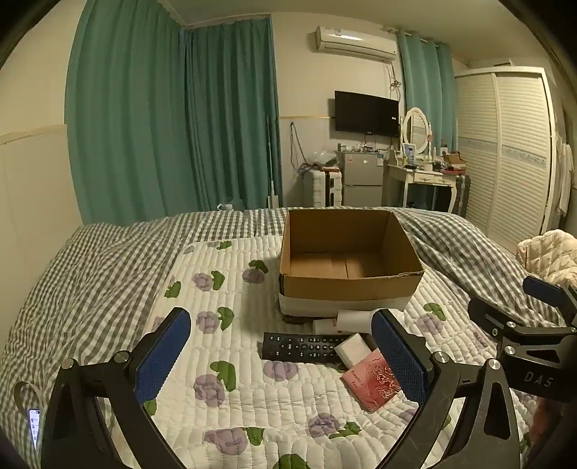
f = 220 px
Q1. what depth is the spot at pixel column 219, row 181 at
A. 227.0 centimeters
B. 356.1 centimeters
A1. A.

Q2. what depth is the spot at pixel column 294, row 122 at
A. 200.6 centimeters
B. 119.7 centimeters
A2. A.

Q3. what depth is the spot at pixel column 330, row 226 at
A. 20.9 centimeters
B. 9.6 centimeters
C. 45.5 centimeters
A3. C.

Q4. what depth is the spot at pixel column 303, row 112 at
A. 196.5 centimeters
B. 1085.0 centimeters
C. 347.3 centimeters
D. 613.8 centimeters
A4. A.

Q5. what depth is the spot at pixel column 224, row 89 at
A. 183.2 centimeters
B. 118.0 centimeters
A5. A.

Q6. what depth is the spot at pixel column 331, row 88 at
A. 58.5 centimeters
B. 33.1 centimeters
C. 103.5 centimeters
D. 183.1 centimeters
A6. D.

